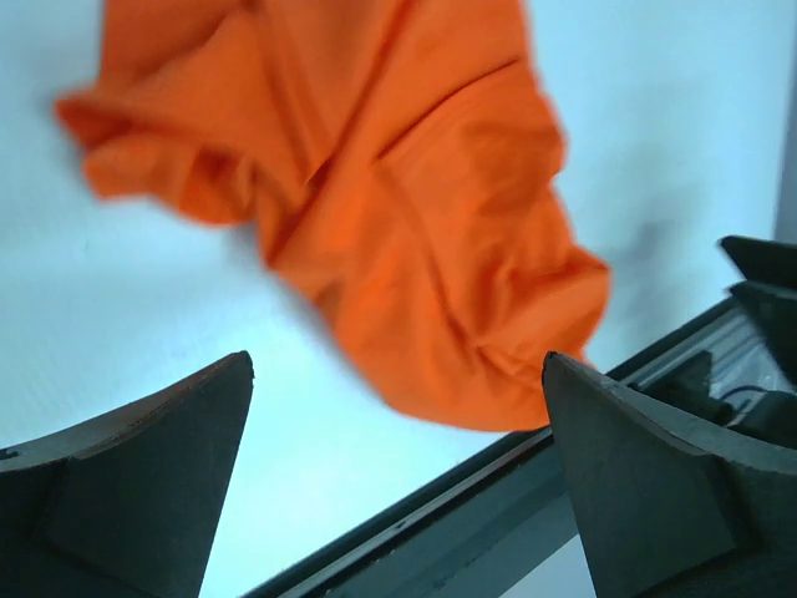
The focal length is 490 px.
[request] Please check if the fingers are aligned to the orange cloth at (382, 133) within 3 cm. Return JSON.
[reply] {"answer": true}
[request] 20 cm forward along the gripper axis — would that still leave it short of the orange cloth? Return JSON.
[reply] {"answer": false}
